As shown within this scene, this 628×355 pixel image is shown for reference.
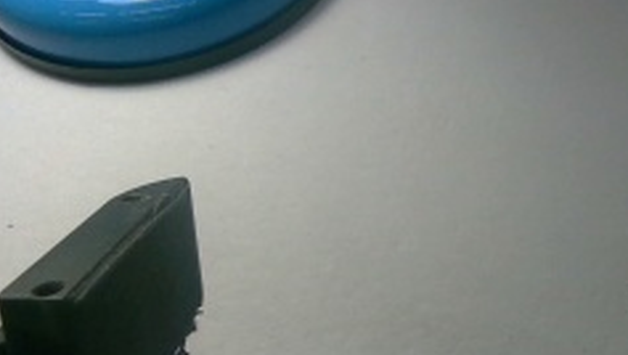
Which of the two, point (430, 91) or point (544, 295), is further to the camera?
point (430, 91)

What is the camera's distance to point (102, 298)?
2.82 inches

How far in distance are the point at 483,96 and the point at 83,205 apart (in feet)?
0.41

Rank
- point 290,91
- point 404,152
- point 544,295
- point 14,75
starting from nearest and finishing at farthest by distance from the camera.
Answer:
point 544,295 < point 404,152 < point 290,91 < point 14,75

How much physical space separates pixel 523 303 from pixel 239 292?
7.3 cm

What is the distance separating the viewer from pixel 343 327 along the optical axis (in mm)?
142

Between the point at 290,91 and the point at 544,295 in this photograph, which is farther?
the point at 290,91

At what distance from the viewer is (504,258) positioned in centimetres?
14.6

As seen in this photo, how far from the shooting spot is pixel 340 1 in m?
0.21

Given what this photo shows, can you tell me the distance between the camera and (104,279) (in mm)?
72

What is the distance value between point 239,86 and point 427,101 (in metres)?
0.06

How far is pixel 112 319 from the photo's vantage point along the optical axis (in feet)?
0.24

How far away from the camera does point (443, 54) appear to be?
192 millimetres

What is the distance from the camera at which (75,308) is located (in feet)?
0.22

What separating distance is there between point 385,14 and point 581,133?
0.08 m

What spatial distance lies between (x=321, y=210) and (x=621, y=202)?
83 mm

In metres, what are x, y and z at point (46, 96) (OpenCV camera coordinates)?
(-0.089, -0.027, 0.208)

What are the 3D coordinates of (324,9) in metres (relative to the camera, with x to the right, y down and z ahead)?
(0.005, -0.061, 0.213)

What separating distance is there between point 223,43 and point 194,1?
16 millimetres

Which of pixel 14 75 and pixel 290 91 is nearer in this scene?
pixel 290 91

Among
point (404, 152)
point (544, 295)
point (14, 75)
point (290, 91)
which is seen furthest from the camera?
point (14, 75)

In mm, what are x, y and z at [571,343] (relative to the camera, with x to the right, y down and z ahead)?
(62, 40, 130)

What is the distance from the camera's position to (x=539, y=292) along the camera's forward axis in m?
0.14
